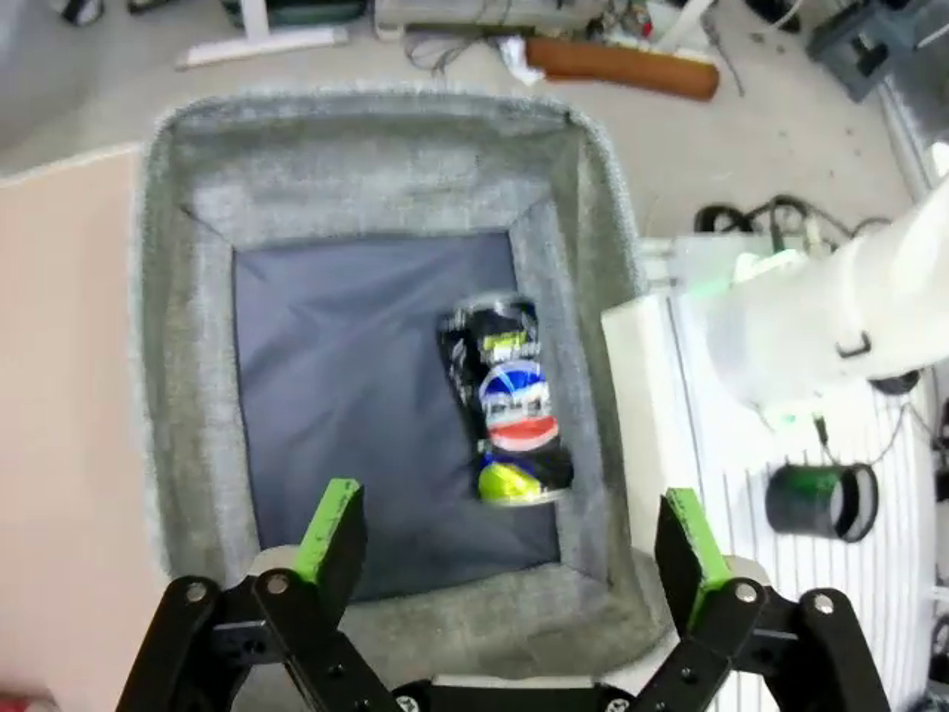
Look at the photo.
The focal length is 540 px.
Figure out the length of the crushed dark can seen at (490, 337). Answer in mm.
102mm.
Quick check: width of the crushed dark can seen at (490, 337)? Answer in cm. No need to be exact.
4cm.
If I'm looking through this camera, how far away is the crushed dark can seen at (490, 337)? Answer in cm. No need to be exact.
26cm.
